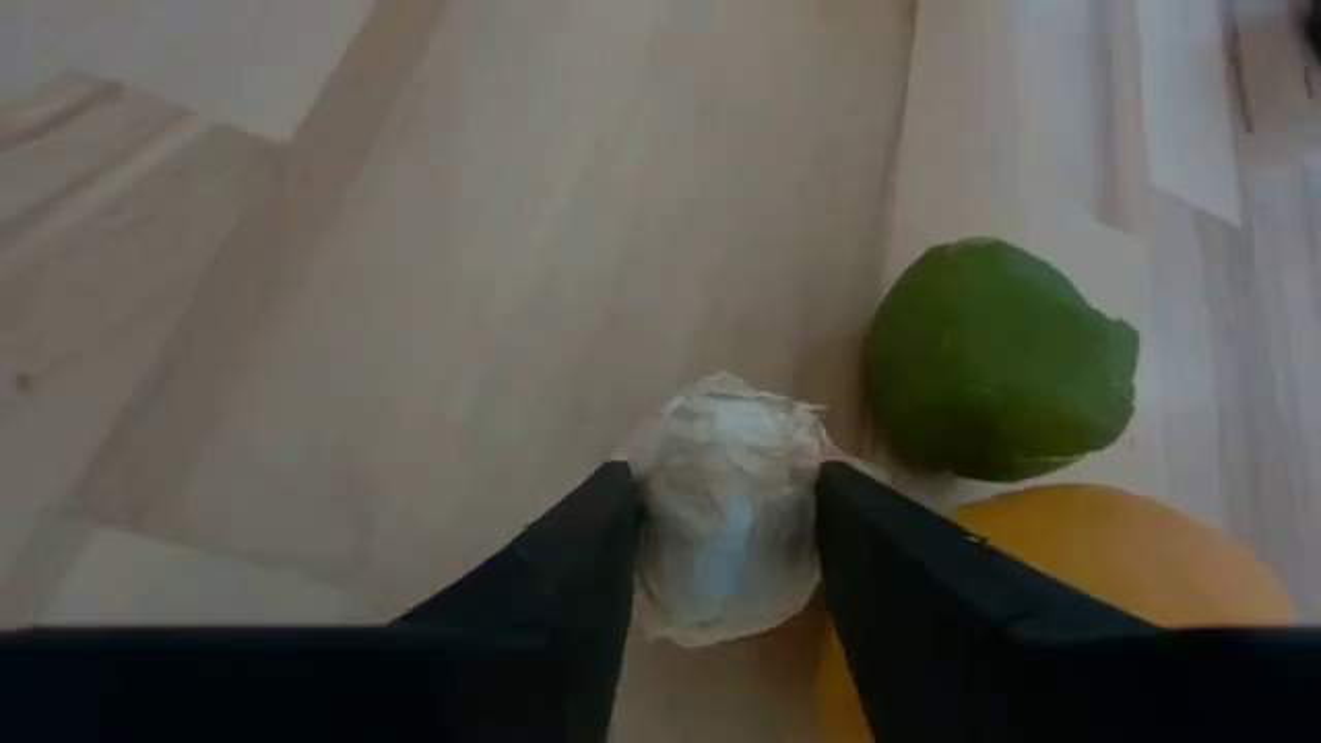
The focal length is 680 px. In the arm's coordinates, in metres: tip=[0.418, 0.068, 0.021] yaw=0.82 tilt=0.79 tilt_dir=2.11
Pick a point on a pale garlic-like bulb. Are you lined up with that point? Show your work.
Pale garlic-like bulb: pixel (719, 506)
Where the gripper would land if lowered straight down: (735, 489)
Error right in the image ≈ -0.006 m
Error up in the image ≈ -0.004 m
Image right, in the arm's axes = (cos(yaw), sin(yaw)) = (cos(0.82), sin(0.82)) = (0.682, 0.731)
Image up, in the arm's axes = (-sin(yaw), cos(yaw)) = (-0.731, 0.682)
Move = error right * image right + error up * image up = -0.006 * (0.682, 0.731) + (-0.004) * (-0.731, 0.682) = (-0.001, -0.007) m
Target = tip + move = (0.418, 0.068) + (-0.001, -0.007) = (0.417, 0.061) m
Length of the move = sqrt((-0.001)^2 + (-0.007)^2) = 0.007 m
Lined up (within 0.02 m)? 0.007 < 0.02, so yes
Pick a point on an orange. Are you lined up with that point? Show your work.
Orange: pixel (1105, 568)
Where the gripper would land if lowered straight down: (735, 489)
Error right in the image ≈ 0.053 m
Error up in the image ≈ -0.012 m
Image right, in the arm's axes = (cos(yaw), sin(yaw)) = (cos(0.82), sin(0.82)) = (0.682, 0.731)
Image up, in the arm's axes = (-sin(yaw), cos(yaw)) = (-0.731, 0.682)
Move = error right * image right + error up * image up = 0.053 * (0.682, 0.731) + (-0.012) * (-0.731, 0.682) = (0.045, 0.031) m
Target = tip + move = (0.418, 0.068) + (0.045, 0.031) = (0.463, 0.099) m
Length of the move = sqrt(0.045^2 + 0.031^2) = 0.055 m
Lined up (within 0.02 m)? 0.055 >= 0.02, so no
